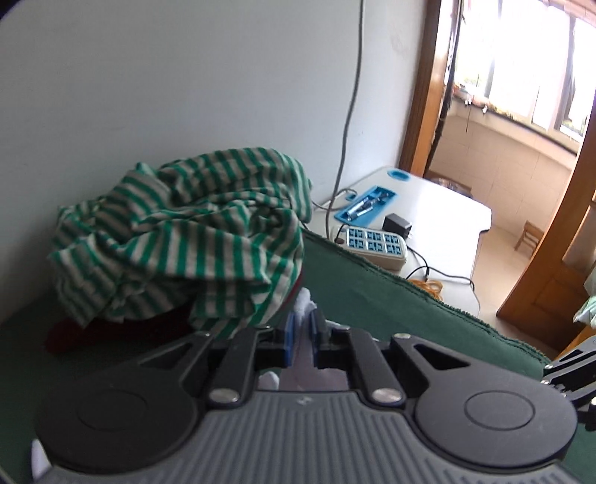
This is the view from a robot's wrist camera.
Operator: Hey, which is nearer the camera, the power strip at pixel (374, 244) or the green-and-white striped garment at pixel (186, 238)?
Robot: green-and-white striped garment
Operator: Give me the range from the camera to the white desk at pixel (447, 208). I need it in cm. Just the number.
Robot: 83.7
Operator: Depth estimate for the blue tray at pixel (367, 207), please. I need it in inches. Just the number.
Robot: 30.6
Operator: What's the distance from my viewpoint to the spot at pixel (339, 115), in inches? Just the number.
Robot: 26.4
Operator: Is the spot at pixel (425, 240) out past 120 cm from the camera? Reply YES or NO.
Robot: NO
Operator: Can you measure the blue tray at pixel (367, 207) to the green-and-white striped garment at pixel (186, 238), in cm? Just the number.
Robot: 60.8
